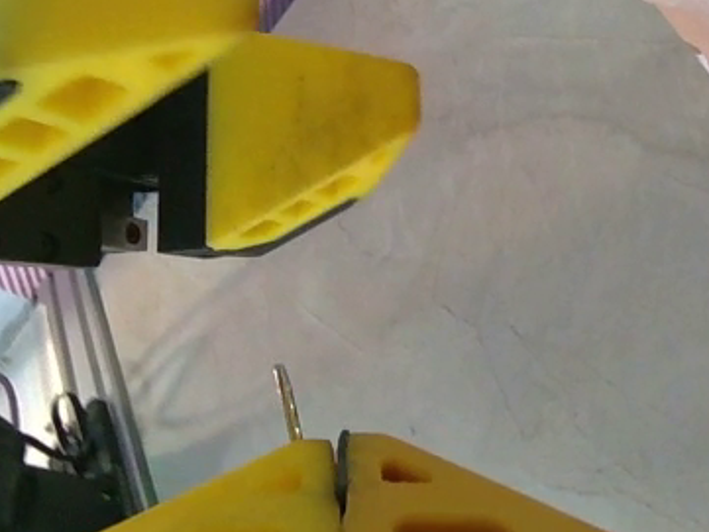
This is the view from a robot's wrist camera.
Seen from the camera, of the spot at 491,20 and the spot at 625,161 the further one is the spot at 491,20.
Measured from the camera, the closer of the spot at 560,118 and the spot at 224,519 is the spot at 224,519.
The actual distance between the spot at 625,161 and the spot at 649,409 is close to five inches.
